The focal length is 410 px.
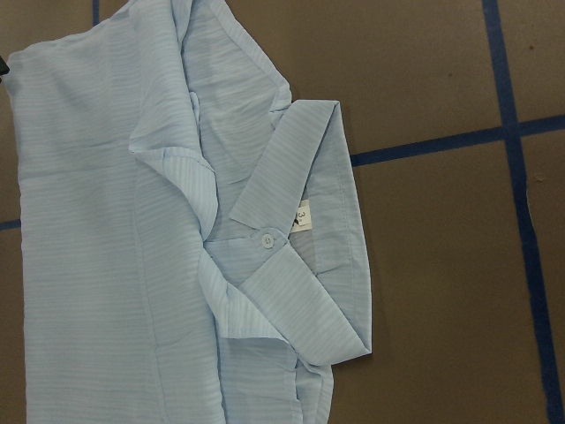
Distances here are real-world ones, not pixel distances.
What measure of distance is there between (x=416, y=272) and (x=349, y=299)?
5.5 centimetres

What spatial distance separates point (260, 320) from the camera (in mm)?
346

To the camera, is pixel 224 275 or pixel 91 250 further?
pixel 91 250

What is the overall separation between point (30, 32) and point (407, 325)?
0.563m

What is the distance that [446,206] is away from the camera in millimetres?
298

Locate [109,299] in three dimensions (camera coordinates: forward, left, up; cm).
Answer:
(41.4, 17.7, -9.1)

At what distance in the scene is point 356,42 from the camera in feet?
1.105

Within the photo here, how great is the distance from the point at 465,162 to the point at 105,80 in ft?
1.252

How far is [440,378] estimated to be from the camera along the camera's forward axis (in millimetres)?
287

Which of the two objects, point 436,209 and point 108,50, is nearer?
point 436,209

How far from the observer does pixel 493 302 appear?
279 millimetres

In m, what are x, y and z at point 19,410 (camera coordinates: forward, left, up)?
(0.452, 0.294, -0.222)

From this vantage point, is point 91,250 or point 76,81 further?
point 76,81

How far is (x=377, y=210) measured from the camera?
0.317 m

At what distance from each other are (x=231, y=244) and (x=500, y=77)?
24.9cm

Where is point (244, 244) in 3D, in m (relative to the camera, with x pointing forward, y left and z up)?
(0.361, 0.034, -0.030)

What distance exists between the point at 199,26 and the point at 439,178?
0.278m

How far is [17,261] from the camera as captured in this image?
48.1 centimetres

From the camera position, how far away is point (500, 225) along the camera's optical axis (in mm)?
283

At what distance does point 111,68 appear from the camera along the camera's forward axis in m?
0.452

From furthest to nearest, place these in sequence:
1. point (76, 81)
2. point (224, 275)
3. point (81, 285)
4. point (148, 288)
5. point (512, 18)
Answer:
1. point (76, 81)
2. point (81, 285)
3. point (148, 288)
4. point (224, 275)
5. point (512, 18)

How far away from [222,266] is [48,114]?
0.302m

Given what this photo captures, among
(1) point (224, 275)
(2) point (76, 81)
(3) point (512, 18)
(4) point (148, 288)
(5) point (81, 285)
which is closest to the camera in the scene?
(3) point (512, 18)
